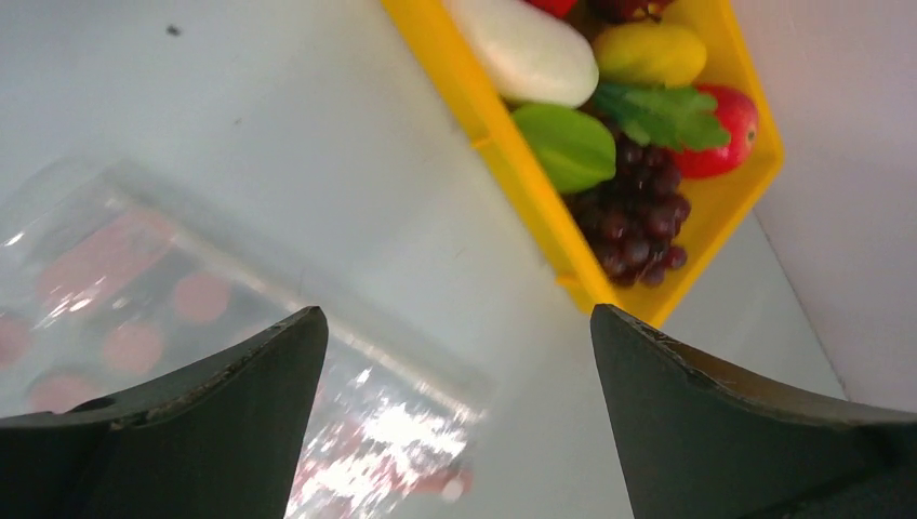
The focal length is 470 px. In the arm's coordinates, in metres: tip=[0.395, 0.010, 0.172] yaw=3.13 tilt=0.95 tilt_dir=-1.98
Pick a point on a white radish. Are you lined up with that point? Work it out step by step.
White radish: at (533, 51)
Where the gripper would land if it went straight down: (334, 286)
Gap right in the image: about 0.109 m
Gap up in the image: about 0.145 m
Image right, in the arm's axes = (cos(yaw), sin(yaw)) = (cos(3.13), sin(3.13)) = (-1.000, 0.012)
Image up, in the arm's axes = (-sin(yaw), cos(yaw)) = (-0.012, -1.000)
Move = gap right * image right + gap up * image up = 0.109 * (-1.000, 0.012) + 0.145 * (-0.012, -1.000) = (-0.111, -0.144) m
New position = tip + move = (0.395, 0.010) + (-0.111, -0.144) = (0.284, -0.134) m
Length of the move = sqrt((-0.111)^2 + (-0.144)^2) = 0.182 m
Lined up (within 0.02 m)? 0.182 >= 0.02, so no
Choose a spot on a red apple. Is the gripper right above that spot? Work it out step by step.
Red apple: at (702, 164)
Where the gripper would land if it went straight down: (334, 286)
Gap right in the image: about 0.285 m
Gap up in the image: about 0.091 m
Image right, in the arm's axes = (cos(yaw), sin(yaw)) = (cos(3.13), sin(3.13)) = (-1.000, 0.012)
Image up, in the arm's axes = (-sin(yaw), cos(yaw)) = (-0.012, -1.000)
Move = gap right * image right + gap up * image up = 0.285 * (-1.000, 0.012) + 0.091 * (-0.012, -1.000) = (-0.286, -0.088) m
New position = tip + move = (0.395, 0.010) + (-0.286, -0.088) = (0.109, -0.078) m
Length of the move = sqrt((-0.286)^2 + (-0.088)^2) = 0.299 m
Lined up (within 0.02 m)? 0.299 >= 0.02, so no
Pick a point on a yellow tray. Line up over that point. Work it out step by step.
Yellow tray: at (723, 197)
Where the gripper would land if it went straight down: (334, 286)
Gap right in the image: about 0.325 m
Gap up in the image: about 0.068 m
Image right, in the arm's axes = (cos(yaw), sin(yaw)) = (cos(3.13), sin(3.13)) = (-1.000, 0.012)
Image up, in the arm's axes = (-sin(yaw), cos(yaw)) = (-0.012, -1.000)
Move = gap right * image right + gap up * image up = 0.325 * (-1.000, 0.012) + 0.068 * (-0.012, -1.000) = (-0.326, -0.064) m
New position = tip + move = (0.395, 0.010) + (-0.326, -0.064) = (0.069, -0.054) m
Length of the move = sqrt((-0.326)^2 + (-0.064)^2) = 0.332 m
Lined up before the move (within 0.02 m)? 0.332 >= 0.02, so no
